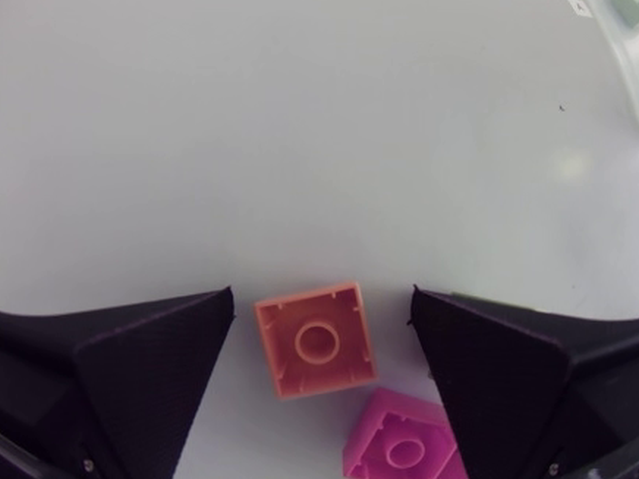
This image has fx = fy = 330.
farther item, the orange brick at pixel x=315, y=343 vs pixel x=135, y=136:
pixel x=135, y=136
